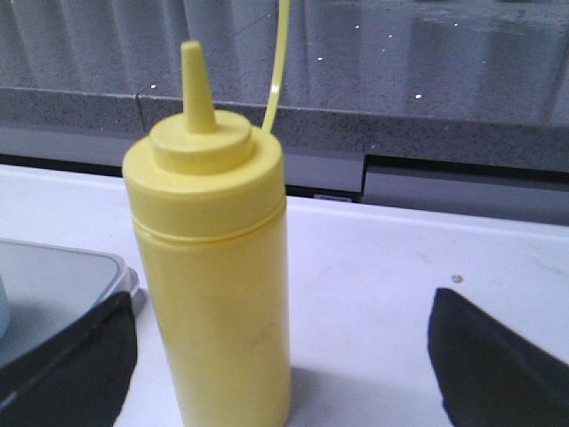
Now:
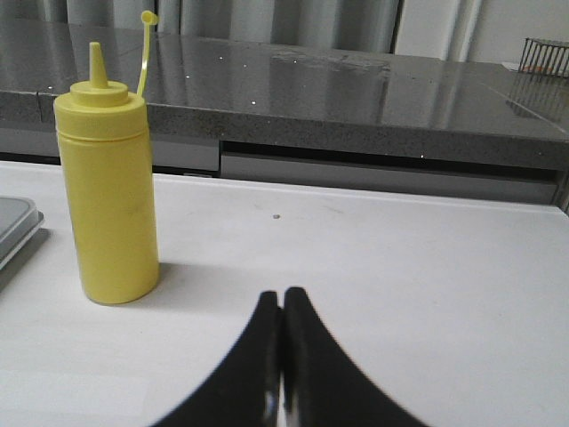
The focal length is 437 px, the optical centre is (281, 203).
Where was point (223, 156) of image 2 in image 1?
[369, 172]
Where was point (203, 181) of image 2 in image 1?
[341, 210]
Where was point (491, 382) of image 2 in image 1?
out of view
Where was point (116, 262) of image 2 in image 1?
[228, 414]
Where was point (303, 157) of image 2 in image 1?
[490, 176]
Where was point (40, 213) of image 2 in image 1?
[132, 274]
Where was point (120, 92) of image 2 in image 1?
[238, 142]
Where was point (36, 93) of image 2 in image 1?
[136, 96]
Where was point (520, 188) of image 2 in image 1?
out of view
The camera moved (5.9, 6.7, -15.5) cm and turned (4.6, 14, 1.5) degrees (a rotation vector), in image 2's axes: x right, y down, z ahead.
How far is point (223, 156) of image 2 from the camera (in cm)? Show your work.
Same point in image 1: (369, 172)
Lens distortion: small
Corrected for the turn = (369, 172) rotated by (-4.6, -14, -1.5) degrees = (261, 207)
Shift in y = 207 - 156 = 51 px
Pixels from centre = 207 - 203 = 4 px
Depth = (focal length * move down - pixels from centre * move ahead) / shift = (437 * 6.7 - 4 * (-15.5)) / 51 = (2927.9 - (-62)) / 51 = 2989.9 / 51 = 58.6 cm
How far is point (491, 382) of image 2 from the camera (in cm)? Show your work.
Same point in image 1: out of view, so can't triangulate
Depth by eye ≈ 32.0 cm
